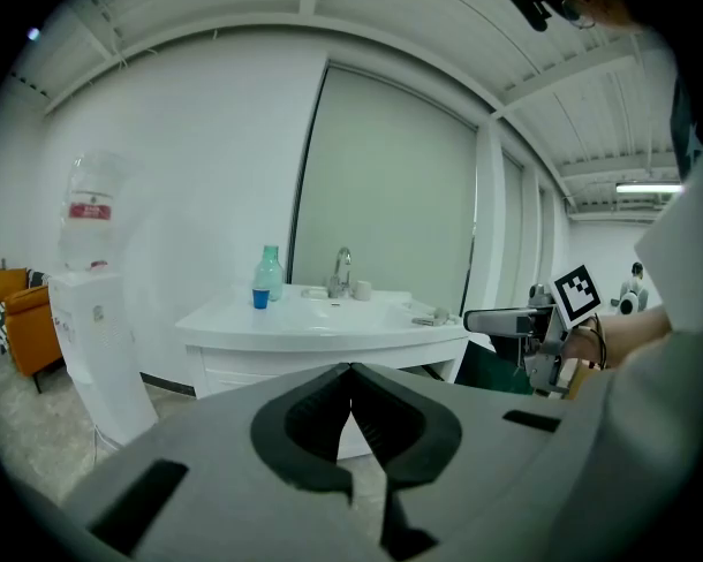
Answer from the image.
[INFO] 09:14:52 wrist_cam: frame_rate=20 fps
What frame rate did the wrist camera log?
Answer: The wrist camera logged a frame rate of 20 fps.
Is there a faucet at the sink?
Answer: Yes, there is.
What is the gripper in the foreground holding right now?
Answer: It isn't holding anything; its black fingertips look empty.
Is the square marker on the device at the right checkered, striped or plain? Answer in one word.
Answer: Checkered
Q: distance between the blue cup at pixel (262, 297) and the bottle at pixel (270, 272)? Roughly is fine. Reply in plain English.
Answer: About 6 inches.
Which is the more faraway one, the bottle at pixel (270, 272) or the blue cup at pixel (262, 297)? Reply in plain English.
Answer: Looks like the bottle.
